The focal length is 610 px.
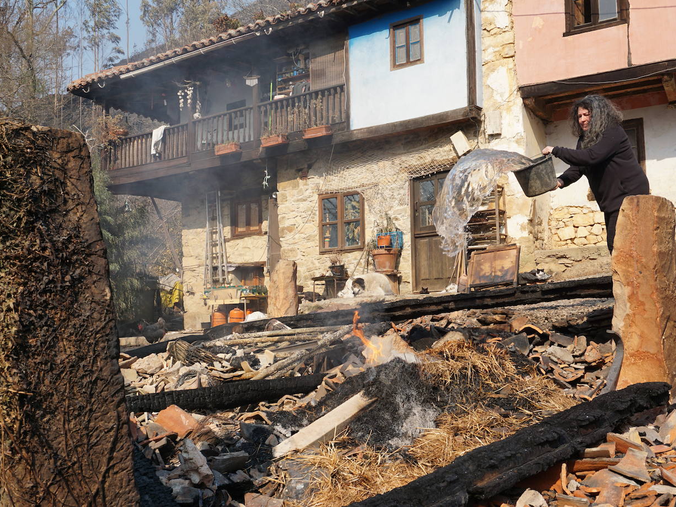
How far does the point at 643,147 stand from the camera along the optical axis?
1180cm

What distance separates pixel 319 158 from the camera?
15025mm

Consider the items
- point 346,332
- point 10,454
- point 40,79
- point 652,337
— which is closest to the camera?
point 10,454

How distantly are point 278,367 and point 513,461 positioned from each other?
366 centimetres

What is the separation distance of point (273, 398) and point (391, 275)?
7.69 metres

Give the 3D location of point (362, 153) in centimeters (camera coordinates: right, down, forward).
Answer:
(58, -237, 1434)

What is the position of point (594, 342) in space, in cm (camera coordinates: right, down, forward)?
(255, 88, 597)

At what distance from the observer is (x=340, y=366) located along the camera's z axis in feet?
20.4

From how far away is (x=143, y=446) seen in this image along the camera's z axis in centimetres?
423

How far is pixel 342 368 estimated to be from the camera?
618 centimetres

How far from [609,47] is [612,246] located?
299 inches

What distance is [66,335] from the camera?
2384mm

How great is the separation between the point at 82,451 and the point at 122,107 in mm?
18802

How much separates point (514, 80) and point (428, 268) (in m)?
4.32

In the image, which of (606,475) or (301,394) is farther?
(301,394)

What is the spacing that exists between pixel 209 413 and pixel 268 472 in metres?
1.67

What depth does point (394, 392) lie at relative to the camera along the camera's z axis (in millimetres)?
4856

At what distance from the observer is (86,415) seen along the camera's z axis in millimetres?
2398

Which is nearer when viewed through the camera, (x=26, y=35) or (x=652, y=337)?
(x=652, y=337)

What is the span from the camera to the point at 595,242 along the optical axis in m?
11.9

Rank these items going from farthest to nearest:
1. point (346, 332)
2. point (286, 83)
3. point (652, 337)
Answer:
point (286, 83)
point (346, 332)
point (652, 337)

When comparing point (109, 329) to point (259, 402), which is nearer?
point (109, 329)

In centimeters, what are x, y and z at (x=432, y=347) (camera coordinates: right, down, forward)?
(93, 93, 598)
